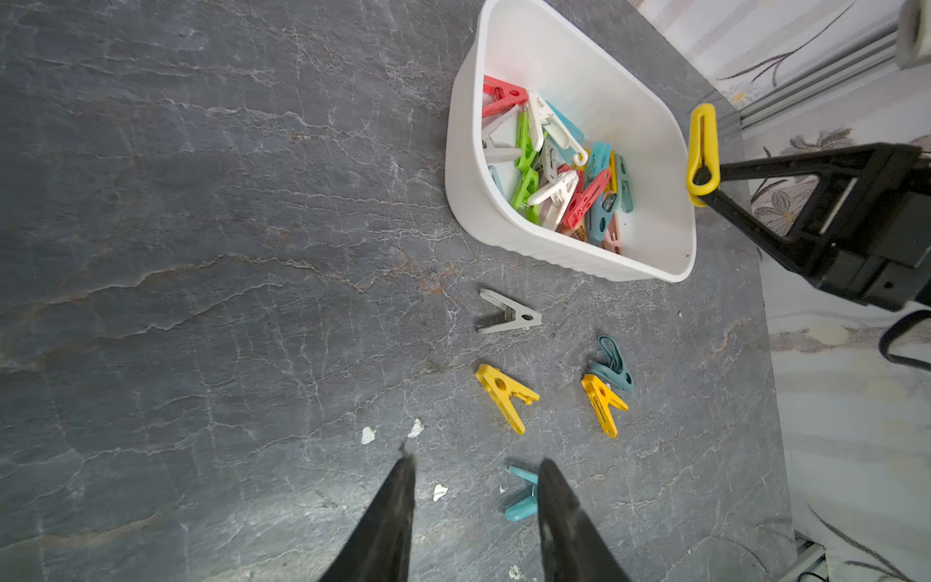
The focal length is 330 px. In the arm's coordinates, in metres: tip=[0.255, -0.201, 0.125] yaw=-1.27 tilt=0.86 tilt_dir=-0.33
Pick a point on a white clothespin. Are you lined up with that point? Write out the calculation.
White clothespin: pixel (521, 318)
Going straight down, the gripper lands at: (363, 414)
Offset right in the picture: about 0.110 m
Offset up in the picture: about 0.057 m
Picture right, in the arm's axes = (cos(yaw), sin(yaw)) = (cos(-1.27), sin(-1.27)) = (0.296, -0.955)
Picture up, in the arm's axes = (-sin(yaw), cos(yaw)) = (0.955, 0.296)
Move = offset right * picture right + offset up * picture up = 0.110 * (0.296, -0.955) + 0.057 * (0.955, 0.296) = (0.087, -0.088) m
New position = tip + move = (0.255, -0.201) + (0.087, -0.088) = (0.342, -0.289) m
Distance to move = sqrt(0.087^2 + (-0.088)^2) = 0.124 m
Lined up (within 0.02 m)? 0.124 >= 0.02, so no
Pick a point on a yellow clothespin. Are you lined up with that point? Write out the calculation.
Yellow clothespin: pixel (499, 384)
Going straight down, the gripper lands at: (363, 414)
Offset right in the picture: about 0.093 m
Offset up in the picture: about 0.012 m
Picture right, in the arm's axes = (cos(yaw), sin(yaw)) = (cos(-1.27), sin(-1.27)) = (0.296, -0.955)
Picture up, in the arm's axes = (-sin(yaw), cos(yaw)) = (0.955, 0.296)
Move = offset right * picture right + offset up * picture up = 0.093 * (0.296, -0.955) + 0.012 * (0.955, 0.296) = (0.039, -0.085) m
New position = tip + move = (0.255, -0.201) + (0.039, -0.085) = (0.294, -0.286) m
Distance to move = sqrt(0.039^2 + (-0.085)^2) = 0.094 m
Lined up (within 0.02 m)? 0.094 >= 0.02, so no
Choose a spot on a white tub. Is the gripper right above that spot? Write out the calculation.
White tub: pixel (531, 49)
Going straight down, the gripper lands at: (363, 414)
Offset right in the picture: about 0.100 m
Offset up in the picture: about 0.248 m
Picture right, in the arm's axes = (cos(yaw), sin(yaw)) = (cos(-1.27), sin(-1.27)) = (0.296, -0.955)
Picture up, in the arm's axes = (-sin(yaw), cos(yaw)) = (0.955, 0.296)
Move = offset right * picture right + offset up * picture up = 0.100 * (0.296, -0.955) + 0.248 * (0.955, 0.296) = (0.266, -0.022) m
New position = tip + move = (0.255, -0.201) + (0.266, -0.022) = (0.521, -0.223) m
Distance to move = sqrt(0.266^2 + (-0.022)^2) = 0.267 m
Lined up (within 0.02 m)? 0.267 >= 0.02, so no
